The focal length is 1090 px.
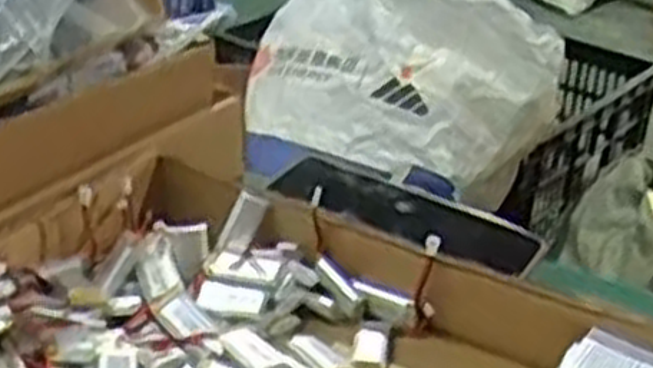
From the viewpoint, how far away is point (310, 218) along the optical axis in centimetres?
60.8

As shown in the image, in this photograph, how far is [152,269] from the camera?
22.76 inches

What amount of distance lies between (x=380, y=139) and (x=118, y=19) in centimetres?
74.0

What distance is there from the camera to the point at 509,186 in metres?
1.668

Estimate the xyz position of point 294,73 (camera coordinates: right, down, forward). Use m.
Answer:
(-0.041, -0.140, 1.384)

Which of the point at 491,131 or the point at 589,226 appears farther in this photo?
the point at 589,226

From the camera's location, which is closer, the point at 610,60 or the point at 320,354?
the point at 320,354

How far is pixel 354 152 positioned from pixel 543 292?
78.6 centimetres

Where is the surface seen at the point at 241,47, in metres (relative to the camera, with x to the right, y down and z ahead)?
(-0.144, -0.231, 1.852)

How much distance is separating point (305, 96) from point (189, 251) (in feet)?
2.580

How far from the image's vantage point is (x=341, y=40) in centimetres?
140.4

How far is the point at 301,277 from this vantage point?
0.593 m

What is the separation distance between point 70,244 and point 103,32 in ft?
0.383

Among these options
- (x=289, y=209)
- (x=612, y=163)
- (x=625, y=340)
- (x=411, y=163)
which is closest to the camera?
(x=625, y=340)

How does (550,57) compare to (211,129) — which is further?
(550,57)

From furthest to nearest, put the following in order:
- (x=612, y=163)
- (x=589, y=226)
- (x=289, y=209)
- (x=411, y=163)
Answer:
(x=612, y=163)
(x=589, y=226)
(x=411, y=163)
(x=289, y=209)

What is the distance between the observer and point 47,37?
0.562 metres

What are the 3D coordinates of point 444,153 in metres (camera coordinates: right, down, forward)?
(0.144, -0.036, 1.322)

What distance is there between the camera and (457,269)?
1.864 ft

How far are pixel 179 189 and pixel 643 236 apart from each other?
104.4 cm

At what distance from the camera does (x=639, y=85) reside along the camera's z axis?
1.789m

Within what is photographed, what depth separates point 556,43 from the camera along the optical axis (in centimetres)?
138.5

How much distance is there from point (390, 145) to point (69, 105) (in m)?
0.744
